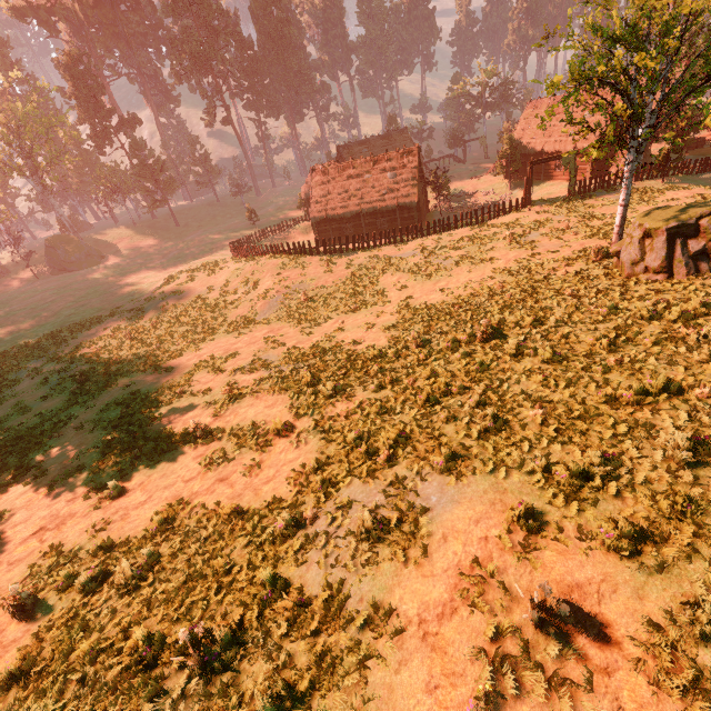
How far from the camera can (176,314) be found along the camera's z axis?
26.6 m

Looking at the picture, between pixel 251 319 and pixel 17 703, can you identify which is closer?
pixel 17 703

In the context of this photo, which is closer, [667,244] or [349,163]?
[667,244]

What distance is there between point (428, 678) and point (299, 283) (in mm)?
23951

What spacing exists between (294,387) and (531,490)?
31.7 ft

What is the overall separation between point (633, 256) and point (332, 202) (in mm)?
32250

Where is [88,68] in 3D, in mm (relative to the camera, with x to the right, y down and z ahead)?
(-39222, -42158, 52188)

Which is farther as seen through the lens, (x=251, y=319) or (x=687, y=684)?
(x=251, y=319)

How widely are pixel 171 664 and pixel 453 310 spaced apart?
610 inches

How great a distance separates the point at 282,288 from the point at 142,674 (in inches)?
879

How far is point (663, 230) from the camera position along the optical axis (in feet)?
41.5

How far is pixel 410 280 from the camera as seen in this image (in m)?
23.1

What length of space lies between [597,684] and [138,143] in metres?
72.5

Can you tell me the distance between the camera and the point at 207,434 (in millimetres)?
13109

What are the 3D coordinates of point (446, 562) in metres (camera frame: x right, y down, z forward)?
(1.49, 3.41, 5.85)

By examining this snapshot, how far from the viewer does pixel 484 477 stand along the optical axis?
7219 mm

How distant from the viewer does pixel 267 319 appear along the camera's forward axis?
23.2 meters

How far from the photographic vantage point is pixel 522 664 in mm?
4398

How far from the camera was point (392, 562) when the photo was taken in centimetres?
620

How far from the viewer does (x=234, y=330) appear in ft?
73.4

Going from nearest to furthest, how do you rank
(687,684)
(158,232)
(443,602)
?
(687,684)
(443,602)
(158,232)

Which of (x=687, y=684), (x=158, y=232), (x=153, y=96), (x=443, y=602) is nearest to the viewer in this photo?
(x=687, y=684)

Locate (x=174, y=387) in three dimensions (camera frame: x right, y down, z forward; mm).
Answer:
(-8815, 1546, 17359)
